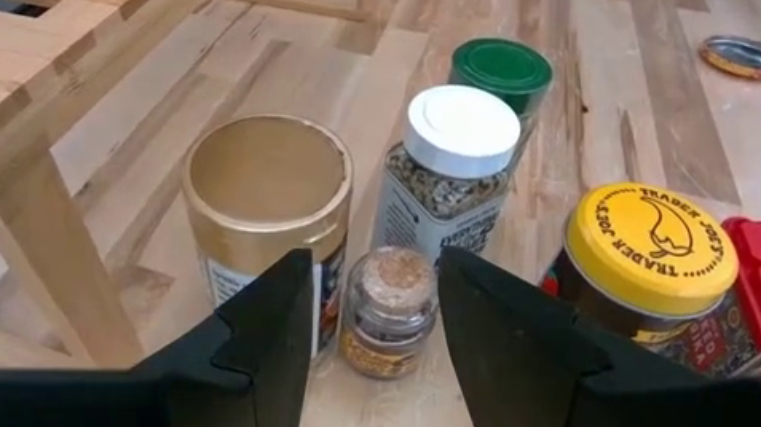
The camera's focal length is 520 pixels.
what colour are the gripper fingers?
The gripper fingers are black.
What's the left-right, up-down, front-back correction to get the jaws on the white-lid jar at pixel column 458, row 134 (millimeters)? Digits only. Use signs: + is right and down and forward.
[45, -5, 103]
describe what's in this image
A two-finger gripper is reaching toward a small jar among several other containers on a wooden surface.
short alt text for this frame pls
Gripper over jars on a wooden surface
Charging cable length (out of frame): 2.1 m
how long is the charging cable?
The charging cable is 2.1 m long.
